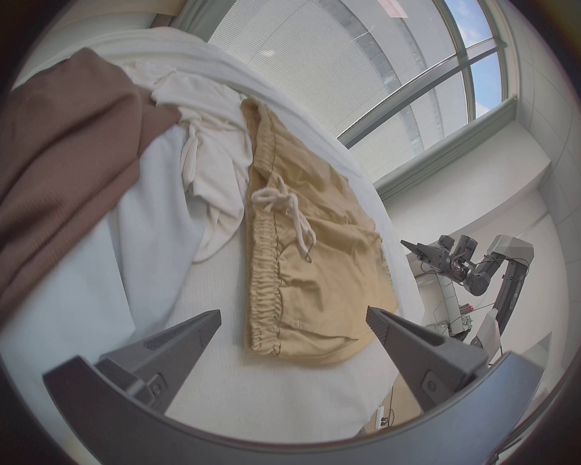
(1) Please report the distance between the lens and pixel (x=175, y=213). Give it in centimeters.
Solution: 10.4
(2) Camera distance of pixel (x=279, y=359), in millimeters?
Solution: 120
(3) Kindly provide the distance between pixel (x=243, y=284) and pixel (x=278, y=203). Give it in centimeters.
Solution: 9.8
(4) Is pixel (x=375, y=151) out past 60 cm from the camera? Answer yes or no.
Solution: Yes.
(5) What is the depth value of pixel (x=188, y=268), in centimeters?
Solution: 10.7
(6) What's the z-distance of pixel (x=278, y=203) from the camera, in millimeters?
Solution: 183
